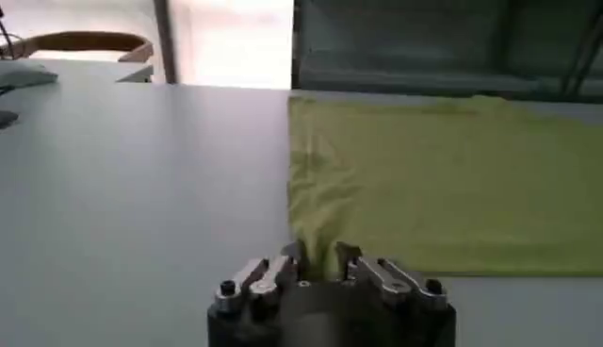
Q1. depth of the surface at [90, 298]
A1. 181 mm

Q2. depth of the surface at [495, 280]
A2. 208 mm

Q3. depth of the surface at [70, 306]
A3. 176 mm

